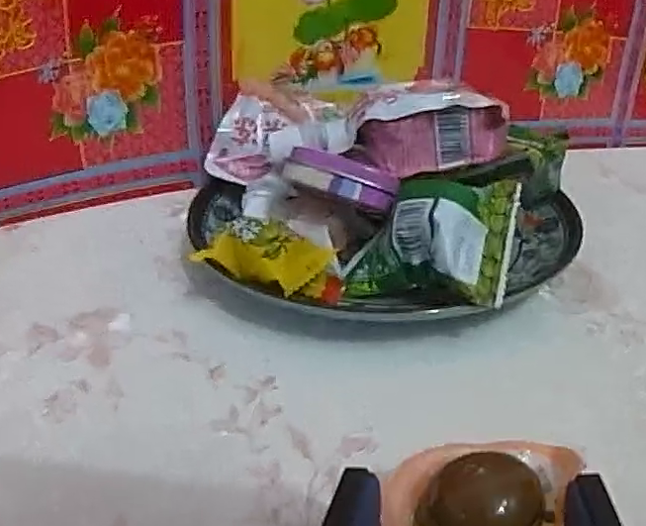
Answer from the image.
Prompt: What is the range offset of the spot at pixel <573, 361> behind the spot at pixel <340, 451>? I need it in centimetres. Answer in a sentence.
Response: It's 2.9 cm farther away.

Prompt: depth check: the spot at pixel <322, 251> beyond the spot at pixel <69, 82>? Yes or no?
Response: no

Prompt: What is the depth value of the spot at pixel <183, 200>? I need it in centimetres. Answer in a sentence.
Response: That's 32.2 cm.

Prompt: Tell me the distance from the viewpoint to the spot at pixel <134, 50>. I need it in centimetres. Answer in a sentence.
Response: That's 30.8 cm.

